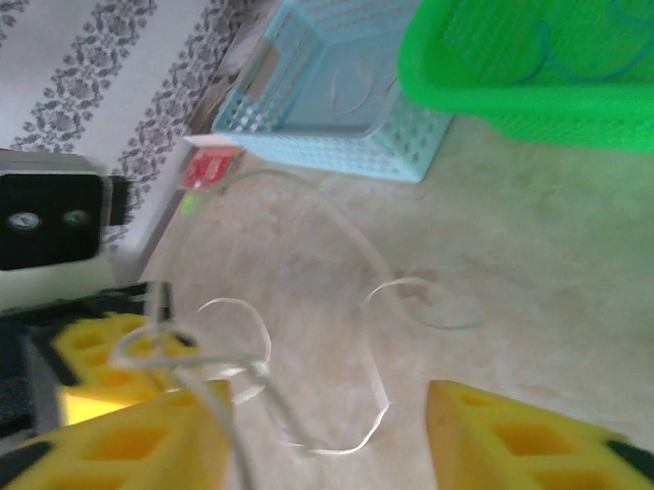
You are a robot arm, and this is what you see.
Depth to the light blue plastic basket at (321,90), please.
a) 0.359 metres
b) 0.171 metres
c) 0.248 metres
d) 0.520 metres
d
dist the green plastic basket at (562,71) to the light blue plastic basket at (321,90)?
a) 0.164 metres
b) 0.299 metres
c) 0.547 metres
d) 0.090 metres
b
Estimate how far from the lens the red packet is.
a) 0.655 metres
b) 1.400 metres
a
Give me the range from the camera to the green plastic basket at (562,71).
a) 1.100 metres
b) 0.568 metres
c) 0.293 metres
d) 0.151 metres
c
